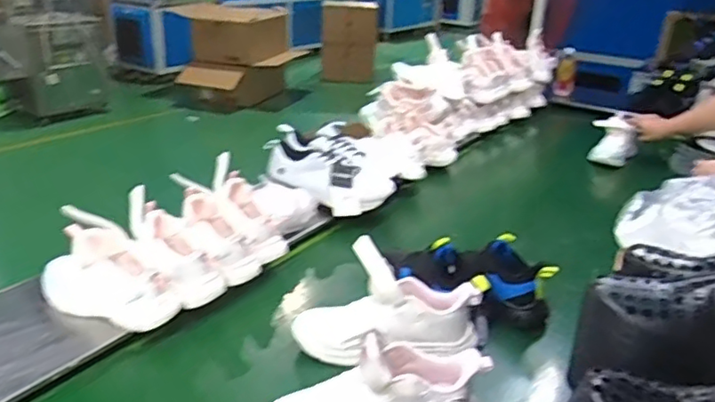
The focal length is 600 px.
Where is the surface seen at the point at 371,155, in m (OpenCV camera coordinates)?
(0.034, -0.112, 1.461)

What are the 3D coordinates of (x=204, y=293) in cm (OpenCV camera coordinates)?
(-24.4, 14.7, 95.2)

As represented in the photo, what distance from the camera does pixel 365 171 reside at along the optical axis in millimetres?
1368

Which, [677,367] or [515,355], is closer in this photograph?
[677,367]

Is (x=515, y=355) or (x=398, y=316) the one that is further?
(x=515, y=355)

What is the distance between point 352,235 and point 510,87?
3.839 feet

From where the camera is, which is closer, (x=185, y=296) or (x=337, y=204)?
(x=185, y=296)

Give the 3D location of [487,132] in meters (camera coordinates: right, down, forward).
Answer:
(0.468, -0.244, 2.138)

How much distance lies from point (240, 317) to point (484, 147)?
50.68 inches

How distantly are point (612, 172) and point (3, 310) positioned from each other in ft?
5.60

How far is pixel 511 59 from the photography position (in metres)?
2.25

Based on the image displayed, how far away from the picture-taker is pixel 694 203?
3.169ft

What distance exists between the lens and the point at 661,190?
1090mm

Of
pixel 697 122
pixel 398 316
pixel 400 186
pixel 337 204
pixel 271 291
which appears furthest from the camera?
pixel 697 122

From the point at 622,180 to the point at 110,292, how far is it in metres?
1.59

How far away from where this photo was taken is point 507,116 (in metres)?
2.21

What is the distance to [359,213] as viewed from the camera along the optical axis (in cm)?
131.2

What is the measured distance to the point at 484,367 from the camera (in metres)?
0.74

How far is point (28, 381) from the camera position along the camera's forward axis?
79.0 centimetres

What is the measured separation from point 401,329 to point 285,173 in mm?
582

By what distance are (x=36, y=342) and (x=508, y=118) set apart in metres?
1.74

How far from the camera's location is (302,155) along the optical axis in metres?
1.33

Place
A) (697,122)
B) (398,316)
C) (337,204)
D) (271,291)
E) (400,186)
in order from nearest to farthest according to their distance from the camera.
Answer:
1. (398,316)
2. (271,291)
3. (337,204)
4. (400,186)
5. (697,122)
